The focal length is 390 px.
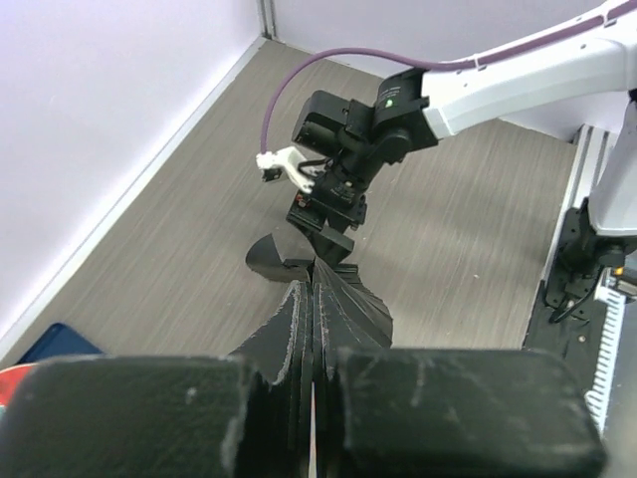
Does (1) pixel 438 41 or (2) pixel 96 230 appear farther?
(1) pixel 438 41

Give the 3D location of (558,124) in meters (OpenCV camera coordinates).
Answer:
(0.501, -0.243, 0.809)

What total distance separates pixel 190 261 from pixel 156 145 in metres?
0.27

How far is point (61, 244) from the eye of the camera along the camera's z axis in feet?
2.14

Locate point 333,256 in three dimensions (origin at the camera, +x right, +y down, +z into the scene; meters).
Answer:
(0.020, 0.021, 0.550)

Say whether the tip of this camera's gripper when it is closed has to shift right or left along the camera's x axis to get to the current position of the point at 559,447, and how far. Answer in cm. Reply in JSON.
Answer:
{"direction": "right", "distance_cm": 2.2}

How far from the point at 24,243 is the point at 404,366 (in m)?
0.72

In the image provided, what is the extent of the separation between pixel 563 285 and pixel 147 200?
731 mm

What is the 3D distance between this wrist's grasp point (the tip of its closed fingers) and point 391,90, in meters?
0.34

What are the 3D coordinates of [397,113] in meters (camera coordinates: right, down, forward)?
(0.079, -0.130, 0.396)

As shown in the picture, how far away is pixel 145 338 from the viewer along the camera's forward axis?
60.6 cm

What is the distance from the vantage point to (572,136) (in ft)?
2.67

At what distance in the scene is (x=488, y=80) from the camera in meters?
0.35

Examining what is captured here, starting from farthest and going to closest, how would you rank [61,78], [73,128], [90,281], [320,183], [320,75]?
1. [320,75]
2. [90,281]
3. [73,128]
4. [61,78]
5. [320,183]

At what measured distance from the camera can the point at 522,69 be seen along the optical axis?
13.39 inches

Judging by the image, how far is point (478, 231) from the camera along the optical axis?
0.68m

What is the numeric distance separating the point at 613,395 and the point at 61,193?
887mm

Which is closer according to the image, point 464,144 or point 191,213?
point 191,213

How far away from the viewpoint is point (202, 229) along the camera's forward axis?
0.69 m

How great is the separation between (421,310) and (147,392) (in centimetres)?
62.1

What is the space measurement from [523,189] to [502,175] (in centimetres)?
4.5

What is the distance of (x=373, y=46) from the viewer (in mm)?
845

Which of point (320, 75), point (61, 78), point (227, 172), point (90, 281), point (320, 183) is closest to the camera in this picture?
point (320, 183)

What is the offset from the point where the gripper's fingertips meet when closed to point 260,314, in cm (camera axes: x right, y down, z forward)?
(-9.0, 9.8, 47.1)

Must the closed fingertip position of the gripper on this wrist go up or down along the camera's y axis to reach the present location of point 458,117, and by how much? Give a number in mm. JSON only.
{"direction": "up", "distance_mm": 140}

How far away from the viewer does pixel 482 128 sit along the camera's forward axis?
2.560ft

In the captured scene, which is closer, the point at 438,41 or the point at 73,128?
the point at 73,128
